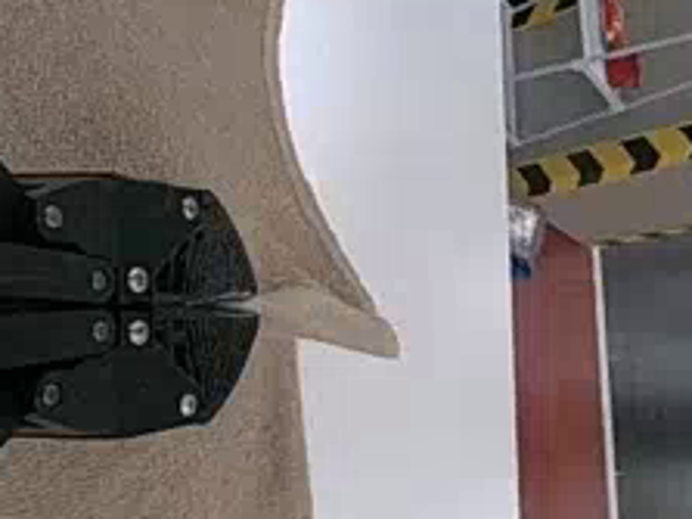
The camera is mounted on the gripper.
1. How far is point [153, 436] from me, looking through this camera? Give it in m.
0.264
2. depth of point [563, 32]
Give it in m.
2.285
3. Point [467, 495] — depth? Give it in m.
0.423
4. Distance, point [467, 495] to point [609, 287]? Give it in m.
2.960
5. What's the camera depth reading for point [609, 287]? Give it in m.
3.125
